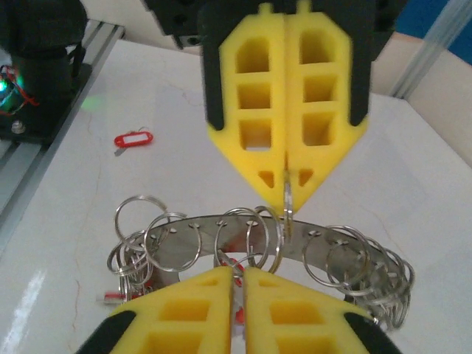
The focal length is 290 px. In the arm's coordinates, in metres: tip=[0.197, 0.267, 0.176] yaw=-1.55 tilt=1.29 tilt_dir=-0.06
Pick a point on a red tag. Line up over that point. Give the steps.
Red tag: at (136, 138)
Spot straight below the gripper: below the picture
Gap right in the picture: about -0.091 m
Gap up in the picture: about 0.260 m
Picture right, in the arm's axes = (cos(yaw), sin(yaw)) = (cos(-1.55), sin(-1.55)) = (0.021, -1.000)
Picture up, in the arm's axes = (-sin(yaw), cos(yaw)) = (1.000, 0.021)
Move = gap right * picture right + gap up * picture up = -0.091 * (0.021, -1.000) + 0.260 * (1.000, 0.021) = (0.258, 0.096) m
Goal = tip + move = (0.197, 0.267) + (0.258, 0.096) = (0.455, 0.363) m
Length of the move = sqrt(0.258^2 + 0.096^2) = 0.275 m
Lined up before the move (within 0.02 m)? 0.275 >= 0.02, so no
